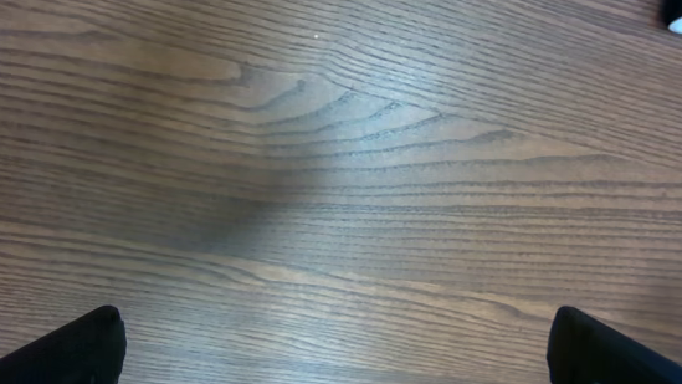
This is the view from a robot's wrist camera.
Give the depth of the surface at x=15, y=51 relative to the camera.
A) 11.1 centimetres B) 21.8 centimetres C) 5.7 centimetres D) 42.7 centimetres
B)
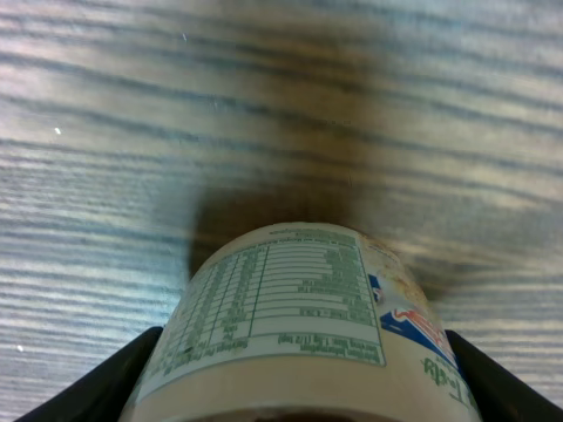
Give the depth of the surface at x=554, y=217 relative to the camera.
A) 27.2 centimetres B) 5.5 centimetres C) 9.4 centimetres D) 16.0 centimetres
C)
